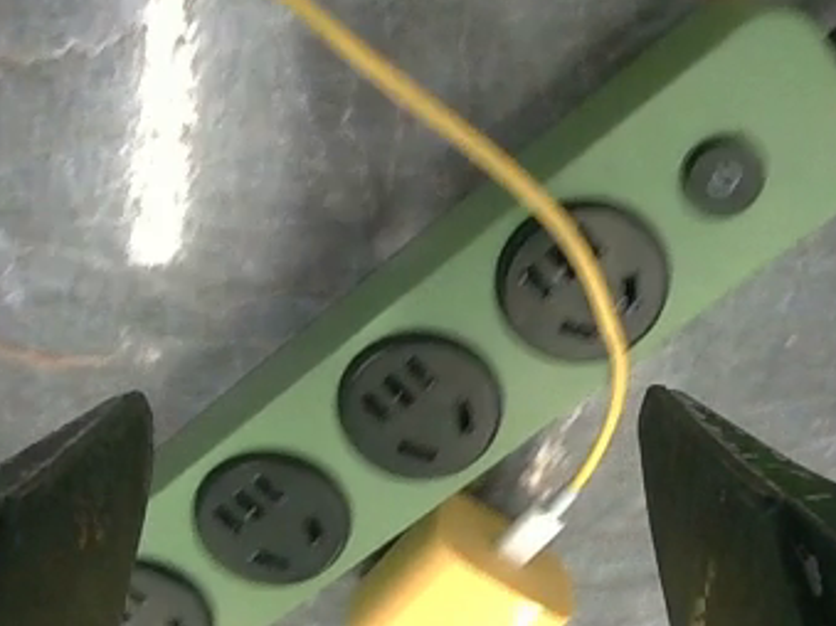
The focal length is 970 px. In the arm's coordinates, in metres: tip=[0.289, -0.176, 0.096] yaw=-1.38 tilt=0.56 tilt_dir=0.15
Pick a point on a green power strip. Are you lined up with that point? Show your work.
Green power strip: at (748, 72)
Going straight down, the gripper lands at: (387, 295)
Error right in the image ≈ 0.071 m
Error up in the image ≈ 0.046 m
Image right, in the arm's axes = (cos(yaw), sin(yaw)) = (cos(-1.38), sin(-1.38)) = (0.190, -0.982)
Image up, in the arm's axes = (-sin(yaw), cos(yaw)) = (0.982, 0.190)
Move = error right × image right + error up × image up = 0.071 × (0.190, -0.982) + 0.046 × (0.982, 0.190) = (0.059, -0.061) m
Goal = tip + move = (0.289, -0.176) + (0.059, -0.061) = (0.348, -0.237) m
Distance to move = √(0.059² + (-0.061)²) = 0.085 m
Lined up (within 0.02 m)? 0.085 ≥ 0.02, so no
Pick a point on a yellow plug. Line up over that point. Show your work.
Yellow plug: at (447, 617)
Going straight down, the gripper lands at: (387, 295)
Error right in the image ≈ 0.014 m
Error up in the image ≈ -0.083 m
Image right, in the arm's axes = (cos(yaw), sin(yaw)) = (cos(-1.38), sin(-1.38)) = (0.190, -0.982)
Image up, in the arm's axes = (-sin(yaw), cos(yaw)) = (0.982, 0.190)
Move = error right × image right + error up × image up = 0.014 × (0.190, -0.982) + (-0.083) × (0.982, 0.190) = (-0.079, -0.030) m
Goal = tip + move = (0.289, -0.176) + (-0.079, -0.030) = (0.210, -0.206) m
Distance to move = √((-0.079)² + (-0.030)²) = 0.085 m
Lined up before the move (within 0.02 m)? 0.085 ≥ 0.02, so no
